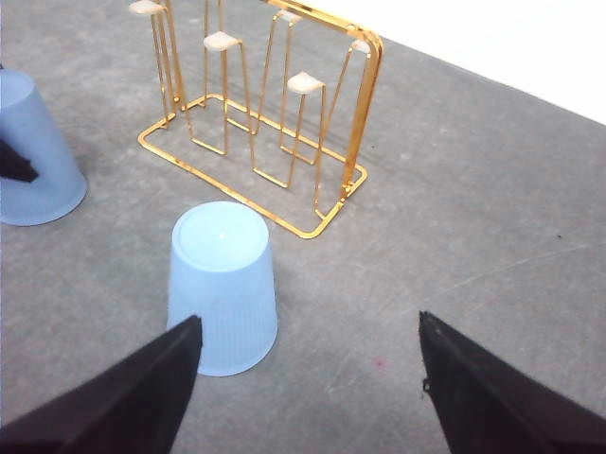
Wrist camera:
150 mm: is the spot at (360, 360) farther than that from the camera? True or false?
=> true
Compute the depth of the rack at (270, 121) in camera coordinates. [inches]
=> about 20.4 in
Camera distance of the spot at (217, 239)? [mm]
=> about 252 mm
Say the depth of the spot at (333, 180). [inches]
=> about 18.3 in
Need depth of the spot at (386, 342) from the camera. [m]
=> about 0.343 m
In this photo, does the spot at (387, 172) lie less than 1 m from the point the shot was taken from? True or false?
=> true
